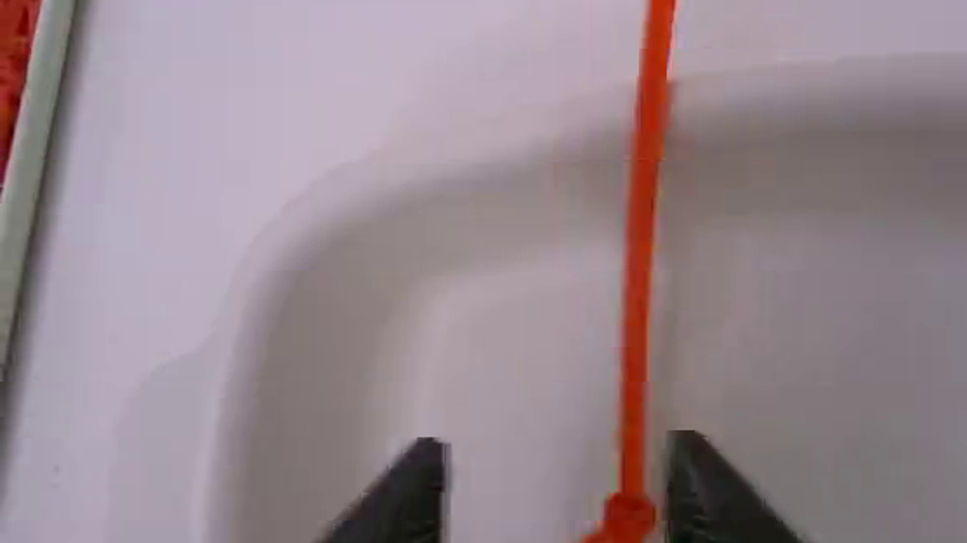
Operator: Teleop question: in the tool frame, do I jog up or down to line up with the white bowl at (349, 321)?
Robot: down
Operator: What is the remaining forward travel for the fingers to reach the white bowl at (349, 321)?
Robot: 6.7 cm
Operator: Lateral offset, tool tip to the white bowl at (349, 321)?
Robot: 5.1 cm to the left
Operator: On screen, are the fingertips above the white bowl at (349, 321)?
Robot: no
